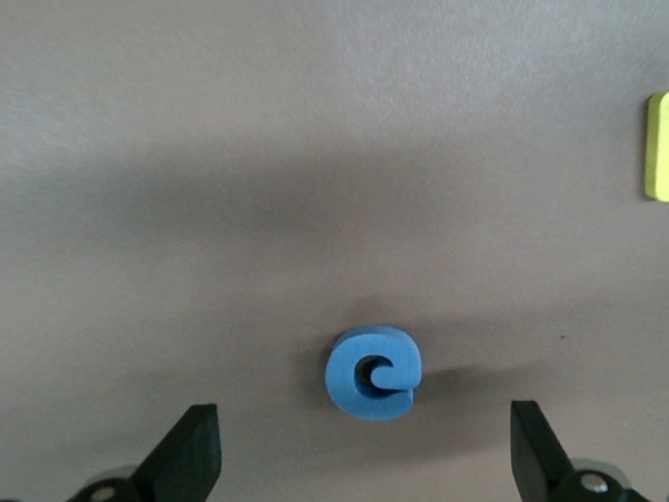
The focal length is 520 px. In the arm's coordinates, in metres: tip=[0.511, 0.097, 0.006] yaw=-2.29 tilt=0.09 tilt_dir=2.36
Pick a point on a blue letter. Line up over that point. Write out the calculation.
Blue letter: pixel (373, 372)
Where the gripper would land: (365, 405)
Gap right in the image ≈ 0.002 m
Gap up in the image ≈ 0.011 m
Image right, in the arm's axes = (cos(yaw), sin(yaw)) = (cos(-2.29), sin(-2.29)) = (-0.659, -0.752)
Image up, in the arm's axes = (-sin(yaw), cos(yaw)) = (0.752, -0.659)
Move = gap right × image right + gap up × image up = 0.002 × (-0.659, -0.752) + 0.011 × (0.752, -0.659) = (0.007, -0.009) m
Target = tip + move = (0.511, 0.097) + (0.007, -0.009) = (0.518, 0.088) m
Distance to move = √(0.007² + (-0.009)²) = 0.011 m
Already lined up (within 0.02 m)? 0.011 < 0.02, so yes
